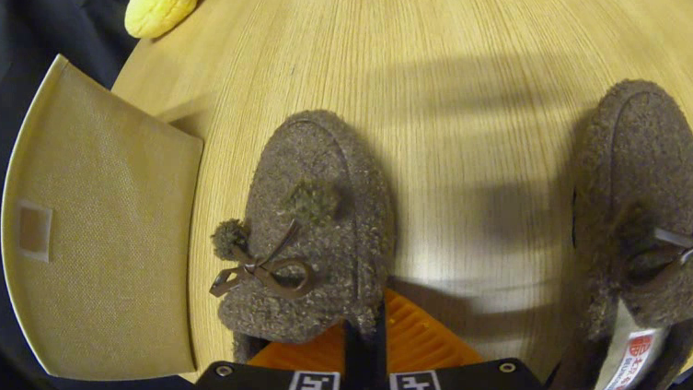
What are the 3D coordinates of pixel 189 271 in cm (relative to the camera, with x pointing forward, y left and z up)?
(23.4, 13.9, -8.0)

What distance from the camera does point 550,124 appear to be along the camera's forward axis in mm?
152

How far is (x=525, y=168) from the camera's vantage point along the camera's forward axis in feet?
0.505

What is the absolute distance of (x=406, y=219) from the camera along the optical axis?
6.91 inches

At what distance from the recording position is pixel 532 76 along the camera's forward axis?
163 mm

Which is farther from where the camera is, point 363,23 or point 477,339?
point 363,23

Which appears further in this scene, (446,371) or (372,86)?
(372,86)

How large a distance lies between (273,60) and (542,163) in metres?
0.256

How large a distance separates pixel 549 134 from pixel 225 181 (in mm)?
247

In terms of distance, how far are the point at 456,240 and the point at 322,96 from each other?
158mm

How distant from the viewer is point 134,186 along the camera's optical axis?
18.9 centimetres

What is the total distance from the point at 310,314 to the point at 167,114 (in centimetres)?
33.4

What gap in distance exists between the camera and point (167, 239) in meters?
0.218

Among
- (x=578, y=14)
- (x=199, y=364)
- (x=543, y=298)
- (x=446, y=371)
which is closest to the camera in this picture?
(x=446, y=371)

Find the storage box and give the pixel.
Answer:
(107, 232)

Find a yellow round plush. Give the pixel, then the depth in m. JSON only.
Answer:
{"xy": [161, 2], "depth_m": 0.331}

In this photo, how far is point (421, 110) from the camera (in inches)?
7.47

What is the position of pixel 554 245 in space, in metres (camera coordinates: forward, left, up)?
(0.137, -0.114, -0.035)

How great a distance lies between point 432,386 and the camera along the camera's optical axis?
63 mm

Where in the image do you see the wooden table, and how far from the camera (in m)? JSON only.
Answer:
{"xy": [466, 57], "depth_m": 0.186}
